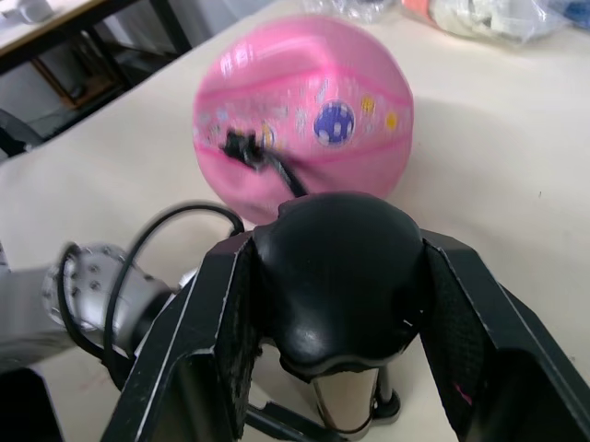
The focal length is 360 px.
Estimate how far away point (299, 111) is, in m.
0.227
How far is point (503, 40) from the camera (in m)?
0.426
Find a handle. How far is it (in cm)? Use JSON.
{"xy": [336, 275], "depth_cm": 7.3}
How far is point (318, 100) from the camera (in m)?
0.222
